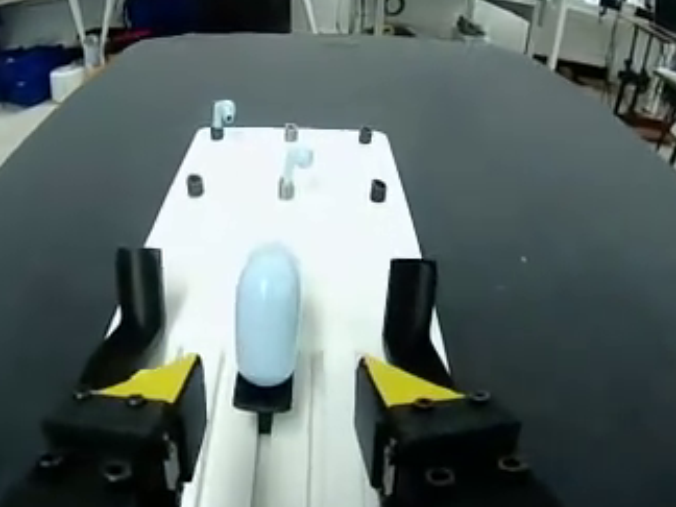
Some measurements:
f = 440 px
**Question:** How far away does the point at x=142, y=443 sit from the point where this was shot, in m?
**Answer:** 0.070

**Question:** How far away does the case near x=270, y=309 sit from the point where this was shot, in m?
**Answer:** 0.146

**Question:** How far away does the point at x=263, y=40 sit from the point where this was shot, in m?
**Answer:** 0.603

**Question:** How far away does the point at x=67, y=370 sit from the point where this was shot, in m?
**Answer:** 0.178

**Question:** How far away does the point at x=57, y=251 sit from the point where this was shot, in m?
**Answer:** 0.236

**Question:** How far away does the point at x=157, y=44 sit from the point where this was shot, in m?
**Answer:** 0.587

